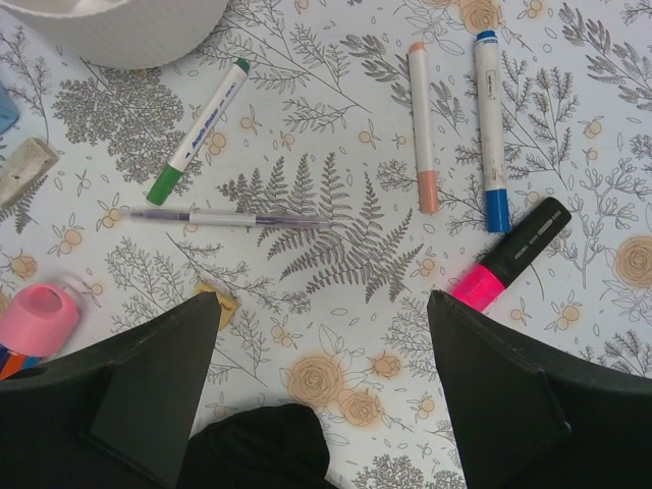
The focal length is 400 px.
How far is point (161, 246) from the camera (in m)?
0.299
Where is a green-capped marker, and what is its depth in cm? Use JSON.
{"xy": [199, 130], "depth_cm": 28.5}
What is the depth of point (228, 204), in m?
0.298
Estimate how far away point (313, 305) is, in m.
0.302
